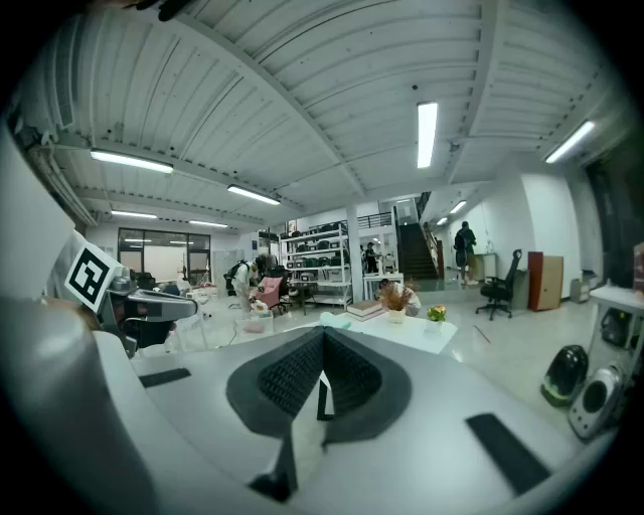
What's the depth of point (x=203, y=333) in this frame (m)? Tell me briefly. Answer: 1.48m from the camera.
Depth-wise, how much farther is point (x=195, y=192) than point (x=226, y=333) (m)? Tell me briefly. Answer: Estimated 0.46m.
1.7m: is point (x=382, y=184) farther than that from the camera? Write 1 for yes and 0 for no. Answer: 1
